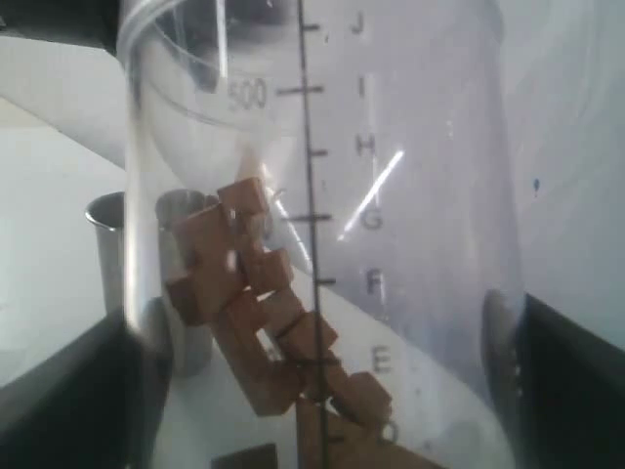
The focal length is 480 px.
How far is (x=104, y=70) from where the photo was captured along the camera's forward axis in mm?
831

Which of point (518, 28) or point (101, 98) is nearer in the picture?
point (518, 28)

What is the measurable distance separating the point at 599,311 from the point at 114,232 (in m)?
0.366

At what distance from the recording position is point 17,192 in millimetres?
689

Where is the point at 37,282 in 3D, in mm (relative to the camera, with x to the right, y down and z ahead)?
(-265, 67, 470)

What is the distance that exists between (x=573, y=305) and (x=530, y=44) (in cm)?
21.6

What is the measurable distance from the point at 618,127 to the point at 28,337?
48.4cm

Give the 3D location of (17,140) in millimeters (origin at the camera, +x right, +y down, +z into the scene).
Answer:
(-579, -145, 956)

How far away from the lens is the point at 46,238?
0.563 metres

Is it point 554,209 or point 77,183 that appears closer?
point 554,209

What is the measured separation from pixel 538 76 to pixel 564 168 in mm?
78

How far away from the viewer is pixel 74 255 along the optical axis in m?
0.534

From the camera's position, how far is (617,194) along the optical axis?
1.203 ft

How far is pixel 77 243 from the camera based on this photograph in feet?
1.852

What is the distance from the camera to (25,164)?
819 mm

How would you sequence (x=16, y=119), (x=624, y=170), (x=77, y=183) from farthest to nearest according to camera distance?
(x=16, y=119) → (x=77, y=183) → (x=624, y=170)

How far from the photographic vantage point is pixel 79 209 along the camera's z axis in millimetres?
665

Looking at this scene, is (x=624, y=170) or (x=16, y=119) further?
(x=16, y=119)

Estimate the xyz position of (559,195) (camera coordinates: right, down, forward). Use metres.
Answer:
(0.201, -0.015, 0.394)

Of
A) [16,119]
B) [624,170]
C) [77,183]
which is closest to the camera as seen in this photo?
[624,170]

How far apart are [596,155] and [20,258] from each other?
55.0cm

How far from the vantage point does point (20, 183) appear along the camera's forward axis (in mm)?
731

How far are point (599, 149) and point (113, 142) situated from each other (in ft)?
2.536
